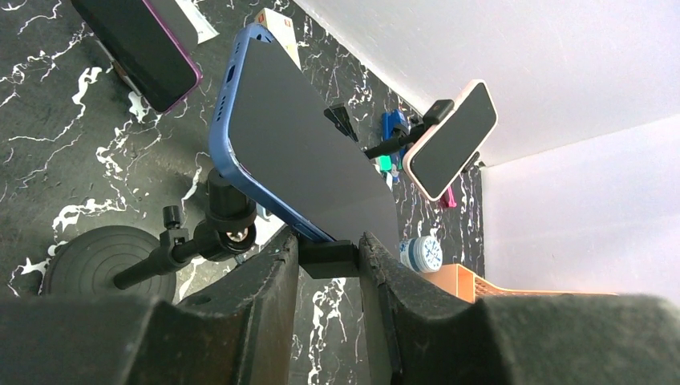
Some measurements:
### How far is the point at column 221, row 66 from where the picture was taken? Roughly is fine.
49 cm

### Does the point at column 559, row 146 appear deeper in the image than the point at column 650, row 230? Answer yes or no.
yes

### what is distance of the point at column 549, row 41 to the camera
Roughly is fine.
66 cm

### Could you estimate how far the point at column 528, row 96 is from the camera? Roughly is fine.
79 cm

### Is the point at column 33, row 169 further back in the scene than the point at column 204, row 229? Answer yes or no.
yes

